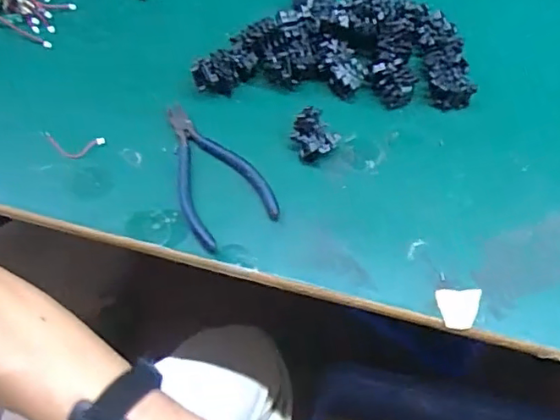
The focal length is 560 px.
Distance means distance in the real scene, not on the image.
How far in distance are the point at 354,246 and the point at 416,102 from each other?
0.133 metres

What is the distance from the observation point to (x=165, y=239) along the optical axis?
1.272 feet

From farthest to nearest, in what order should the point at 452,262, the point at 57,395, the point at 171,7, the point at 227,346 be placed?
1. the point at 227,346
2. the point at 171,7
3. the point at 452,262
4. the point at 57,395

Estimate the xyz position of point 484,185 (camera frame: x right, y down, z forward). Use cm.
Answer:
(15.0, -1.8, 41.3)

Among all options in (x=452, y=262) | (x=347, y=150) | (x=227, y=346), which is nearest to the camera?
(x=452, y=262)

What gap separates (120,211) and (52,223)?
0.164 feet

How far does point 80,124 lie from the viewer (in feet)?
1.437

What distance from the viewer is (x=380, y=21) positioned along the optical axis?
439 mm

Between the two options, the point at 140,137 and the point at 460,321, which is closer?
the point at 460,321

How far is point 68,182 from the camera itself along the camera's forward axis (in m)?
0.413

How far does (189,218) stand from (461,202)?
7.68 inches

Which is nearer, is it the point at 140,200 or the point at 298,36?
the point at 140,200

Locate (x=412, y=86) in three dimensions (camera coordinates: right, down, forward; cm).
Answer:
(10.2, -9.5, 43.3)

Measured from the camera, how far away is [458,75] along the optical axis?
428mm

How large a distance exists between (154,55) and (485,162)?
280 millimetres

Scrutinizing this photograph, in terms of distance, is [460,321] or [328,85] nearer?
[460,321]

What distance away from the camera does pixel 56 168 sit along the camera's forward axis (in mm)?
417

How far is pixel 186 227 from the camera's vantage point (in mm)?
394

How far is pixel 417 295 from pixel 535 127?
0.177m

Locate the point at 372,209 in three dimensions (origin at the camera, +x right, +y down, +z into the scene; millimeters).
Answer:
(67, 0, 404)

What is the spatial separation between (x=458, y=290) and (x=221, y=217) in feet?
0.556

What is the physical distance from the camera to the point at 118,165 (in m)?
0.420

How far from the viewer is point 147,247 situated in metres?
0.392
